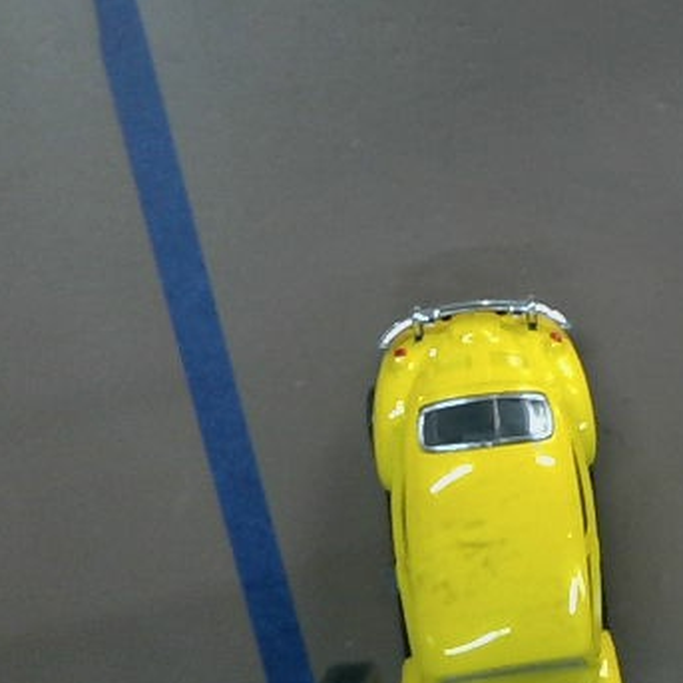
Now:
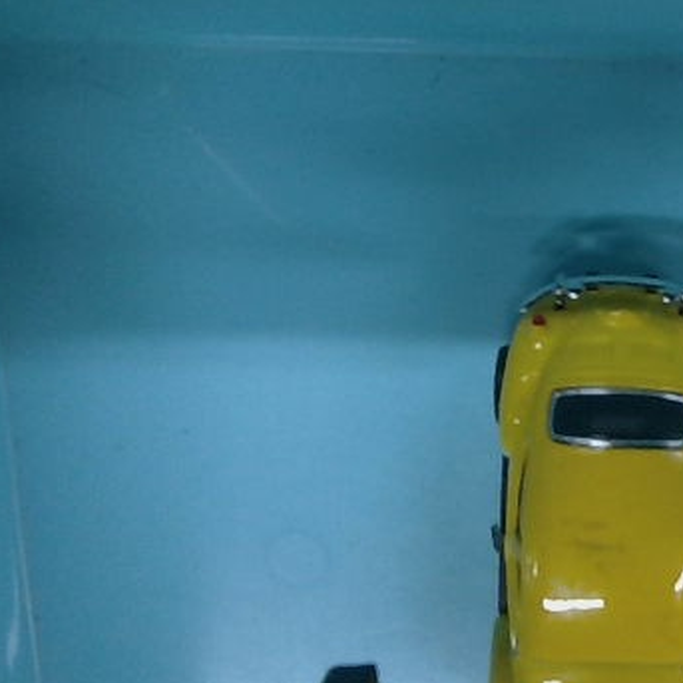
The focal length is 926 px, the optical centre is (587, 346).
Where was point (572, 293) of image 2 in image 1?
moved
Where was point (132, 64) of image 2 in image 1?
out of view
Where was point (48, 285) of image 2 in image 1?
out of view
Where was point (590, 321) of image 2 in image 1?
moved
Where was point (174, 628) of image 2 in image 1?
out of view
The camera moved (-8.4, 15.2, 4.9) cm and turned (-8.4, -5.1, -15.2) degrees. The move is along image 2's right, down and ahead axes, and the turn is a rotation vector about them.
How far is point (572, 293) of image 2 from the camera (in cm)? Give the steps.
Match in image 1: it moved, so can't triangulate
Depth by eye ~ 18.1 cm
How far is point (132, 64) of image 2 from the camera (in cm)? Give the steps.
Match in image 1: out of view, so can't triangulate
Depth by eye ~ 18.8 cm
